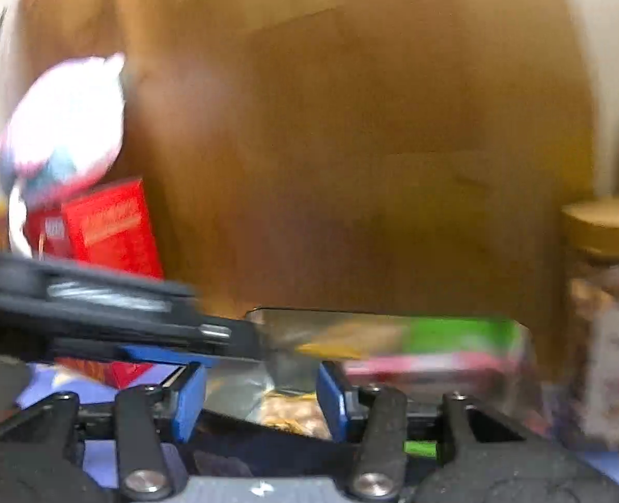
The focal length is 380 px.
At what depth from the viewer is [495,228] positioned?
0.895 feet

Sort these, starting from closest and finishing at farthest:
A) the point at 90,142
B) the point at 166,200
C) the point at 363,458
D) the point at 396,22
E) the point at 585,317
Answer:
1. the point at 363,458
2. the point at 585,317
3. the point at 396,22
4. the point at 90,142
5. the point at 166,200

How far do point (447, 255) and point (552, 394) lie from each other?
141 millimetres

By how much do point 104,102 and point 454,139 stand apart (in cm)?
31.4

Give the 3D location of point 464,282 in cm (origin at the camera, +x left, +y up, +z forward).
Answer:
(-12.9, -2.4, 30.1)

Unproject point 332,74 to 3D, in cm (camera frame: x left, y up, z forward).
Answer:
(-2.1, 13.6, 27.6)

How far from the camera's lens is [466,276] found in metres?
0.30

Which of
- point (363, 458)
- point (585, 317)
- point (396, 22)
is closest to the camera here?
point (363, 458)

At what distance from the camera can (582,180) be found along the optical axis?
0.23 meters

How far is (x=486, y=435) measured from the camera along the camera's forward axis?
7.4 centimetres

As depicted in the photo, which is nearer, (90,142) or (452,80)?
(452,80)

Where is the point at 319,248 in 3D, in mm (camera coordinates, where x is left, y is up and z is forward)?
(-9, 3, 347)

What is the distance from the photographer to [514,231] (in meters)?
0.27

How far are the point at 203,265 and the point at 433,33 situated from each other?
1.054 ft

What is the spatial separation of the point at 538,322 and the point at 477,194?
0.397ft

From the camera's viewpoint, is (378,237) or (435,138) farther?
(378,237)

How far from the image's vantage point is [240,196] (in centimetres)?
36.0

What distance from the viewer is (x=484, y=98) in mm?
236

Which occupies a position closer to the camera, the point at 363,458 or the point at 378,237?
the point at 363,458

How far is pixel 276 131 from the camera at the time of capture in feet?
1.04

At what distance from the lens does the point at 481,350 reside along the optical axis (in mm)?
240

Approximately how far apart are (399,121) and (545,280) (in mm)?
168

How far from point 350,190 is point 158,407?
0.25 m
